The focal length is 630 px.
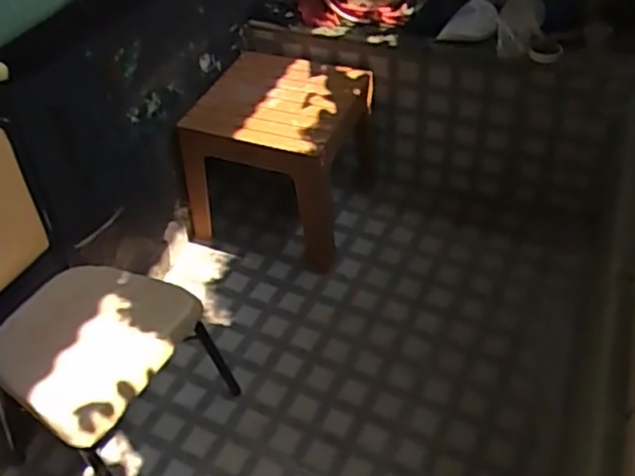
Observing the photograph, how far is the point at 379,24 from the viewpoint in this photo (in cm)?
180.5

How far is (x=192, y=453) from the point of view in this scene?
1549 mm

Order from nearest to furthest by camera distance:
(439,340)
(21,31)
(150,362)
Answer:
(150,362) < (21,31) < (439,340)

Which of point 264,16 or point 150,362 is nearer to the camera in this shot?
point 150,362

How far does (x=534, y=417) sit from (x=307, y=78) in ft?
3.504

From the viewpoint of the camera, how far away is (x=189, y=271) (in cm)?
188.2

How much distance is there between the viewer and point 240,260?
190.7 cm

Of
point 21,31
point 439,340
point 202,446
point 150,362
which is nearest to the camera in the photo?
point 150,362

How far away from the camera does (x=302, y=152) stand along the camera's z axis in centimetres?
159.9

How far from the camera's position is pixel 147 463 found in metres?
1.520

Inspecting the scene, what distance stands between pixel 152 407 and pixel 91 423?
532mm

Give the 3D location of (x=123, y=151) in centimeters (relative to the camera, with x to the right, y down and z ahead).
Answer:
(-48.7, -21.8, 158.6)

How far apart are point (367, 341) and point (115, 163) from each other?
0.816 meters

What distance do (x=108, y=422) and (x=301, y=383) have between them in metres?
0.628

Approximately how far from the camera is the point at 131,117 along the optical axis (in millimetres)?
1541

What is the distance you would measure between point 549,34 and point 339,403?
3.671ft

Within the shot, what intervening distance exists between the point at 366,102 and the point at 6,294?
106.1 centimetres

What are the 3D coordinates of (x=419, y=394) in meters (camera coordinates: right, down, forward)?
(0.259, 0.397, 1.605)

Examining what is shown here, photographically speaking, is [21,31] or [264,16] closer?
[21,31]

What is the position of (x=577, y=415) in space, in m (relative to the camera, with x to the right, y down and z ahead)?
(0.622, 0.424, 1.514)

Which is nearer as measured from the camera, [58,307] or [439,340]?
[58,307]

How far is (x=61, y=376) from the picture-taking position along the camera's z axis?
3.803 feet

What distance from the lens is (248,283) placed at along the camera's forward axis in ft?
6.115
